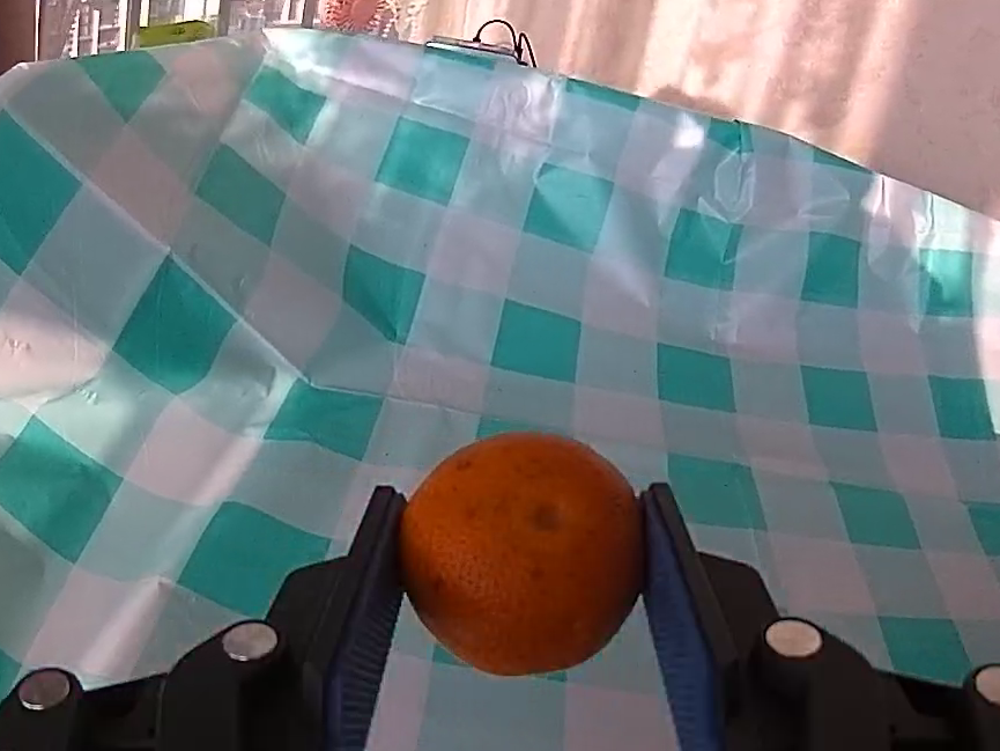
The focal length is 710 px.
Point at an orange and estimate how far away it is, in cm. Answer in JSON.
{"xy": [525, 532], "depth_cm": 10.1}
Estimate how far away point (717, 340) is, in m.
0.52
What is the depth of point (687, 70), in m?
1.07
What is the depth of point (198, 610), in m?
0.25
